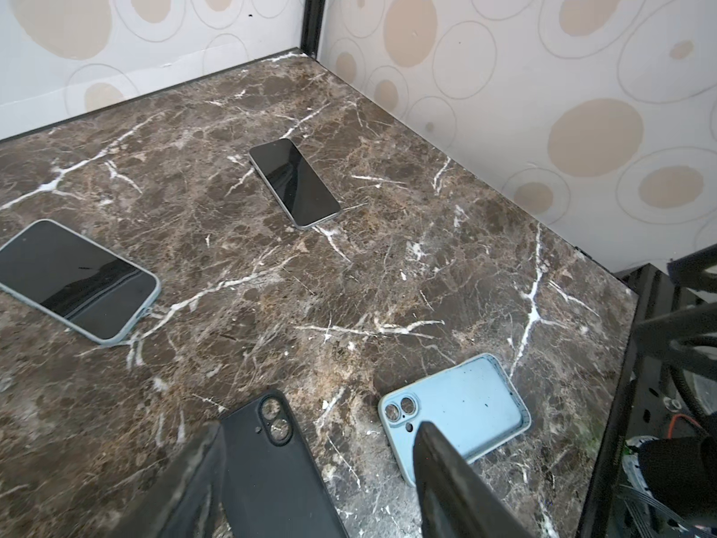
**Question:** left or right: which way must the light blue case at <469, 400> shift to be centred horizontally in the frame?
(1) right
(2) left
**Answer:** (2)

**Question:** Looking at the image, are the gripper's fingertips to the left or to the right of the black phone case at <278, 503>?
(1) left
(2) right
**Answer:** (2)

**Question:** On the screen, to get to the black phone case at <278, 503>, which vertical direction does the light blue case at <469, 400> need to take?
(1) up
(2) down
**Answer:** (2)

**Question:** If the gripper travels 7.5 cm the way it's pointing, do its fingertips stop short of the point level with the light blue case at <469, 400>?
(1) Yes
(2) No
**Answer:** (1)

